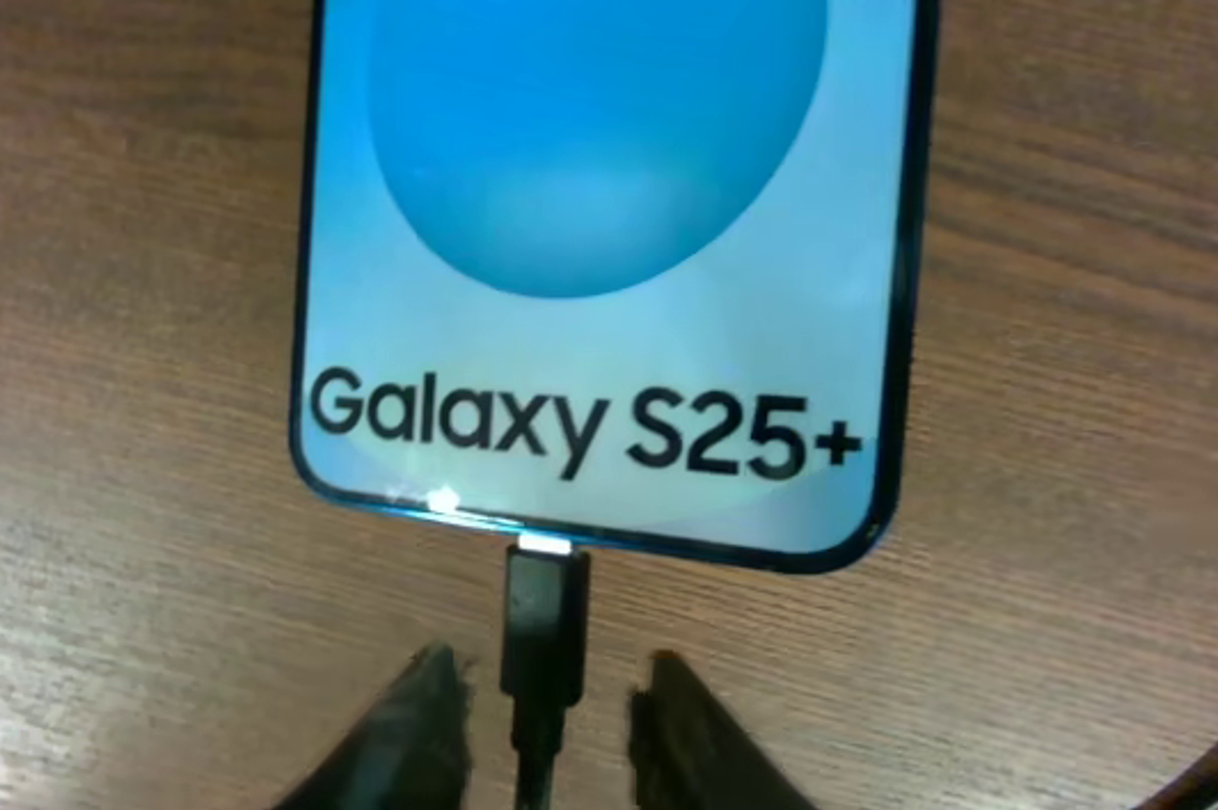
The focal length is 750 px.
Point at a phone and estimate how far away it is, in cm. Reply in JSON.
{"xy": [617, 172], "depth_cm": 8.0}
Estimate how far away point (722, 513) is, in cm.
7.8
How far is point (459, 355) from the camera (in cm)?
8.7
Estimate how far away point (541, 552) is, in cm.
8.6
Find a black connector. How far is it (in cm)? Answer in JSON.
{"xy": [546, 630], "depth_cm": 8.7}
